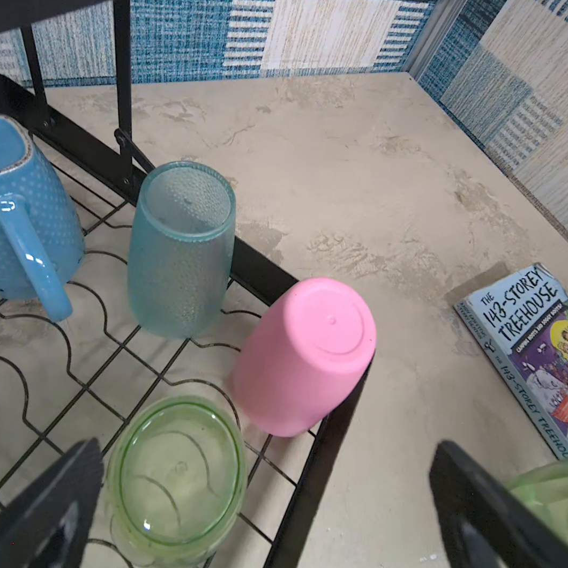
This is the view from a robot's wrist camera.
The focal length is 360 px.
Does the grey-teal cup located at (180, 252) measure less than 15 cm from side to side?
Yes

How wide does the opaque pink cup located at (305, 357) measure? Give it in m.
0.067 m

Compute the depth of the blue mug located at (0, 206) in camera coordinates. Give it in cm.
20.5 cm

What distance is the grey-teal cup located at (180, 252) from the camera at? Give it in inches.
8.2 in

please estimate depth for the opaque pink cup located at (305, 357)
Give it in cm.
19.7 cm

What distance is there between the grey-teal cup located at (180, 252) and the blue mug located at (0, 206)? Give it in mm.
104 mm

